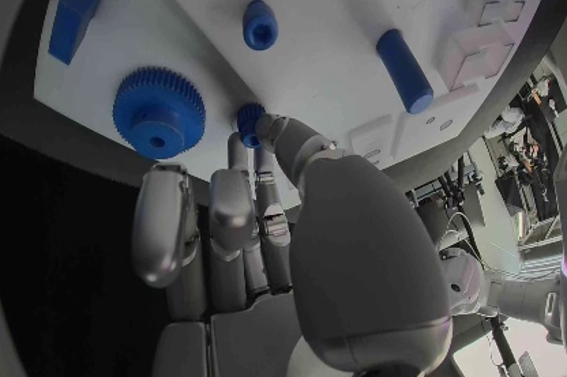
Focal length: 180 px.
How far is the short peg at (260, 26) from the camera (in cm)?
5.6
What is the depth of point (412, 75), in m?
0.07
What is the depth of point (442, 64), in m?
0.12
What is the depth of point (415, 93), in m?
0.07
